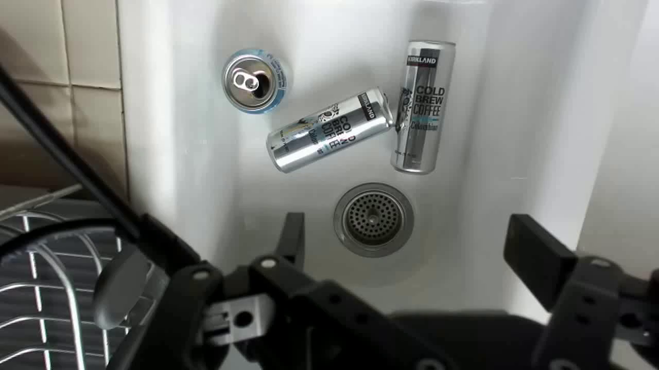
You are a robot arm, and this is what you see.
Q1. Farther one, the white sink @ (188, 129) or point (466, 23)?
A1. Point (466, 23)

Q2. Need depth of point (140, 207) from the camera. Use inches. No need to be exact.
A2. 13 in

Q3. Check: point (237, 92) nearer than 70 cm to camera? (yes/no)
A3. Yes

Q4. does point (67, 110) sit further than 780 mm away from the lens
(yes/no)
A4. No

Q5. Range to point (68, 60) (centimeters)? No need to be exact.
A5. 30 cm

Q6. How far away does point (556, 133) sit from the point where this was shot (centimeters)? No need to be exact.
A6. 31 cm

